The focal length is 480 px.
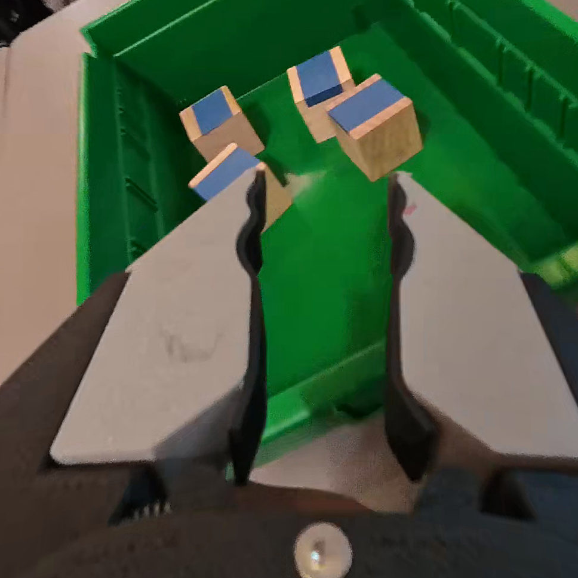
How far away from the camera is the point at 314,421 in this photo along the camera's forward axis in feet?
0.640

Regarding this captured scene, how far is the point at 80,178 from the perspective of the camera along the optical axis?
0.233 m

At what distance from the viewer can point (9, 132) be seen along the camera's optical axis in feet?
1.685

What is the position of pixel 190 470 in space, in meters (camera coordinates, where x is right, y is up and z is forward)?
(-0.012, -0.022, 0.067)

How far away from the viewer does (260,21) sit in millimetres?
335

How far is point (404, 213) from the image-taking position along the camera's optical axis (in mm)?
107

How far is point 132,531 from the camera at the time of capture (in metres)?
0.058

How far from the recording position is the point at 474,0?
0.670ft

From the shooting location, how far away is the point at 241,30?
0.337 meters

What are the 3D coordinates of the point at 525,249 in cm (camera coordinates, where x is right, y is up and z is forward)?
(12.0, 2.2, 23.2)

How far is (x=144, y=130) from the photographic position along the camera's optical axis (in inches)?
12.54

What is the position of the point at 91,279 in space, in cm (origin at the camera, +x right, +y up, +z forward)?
(-7.7, 0.7, 20.0)
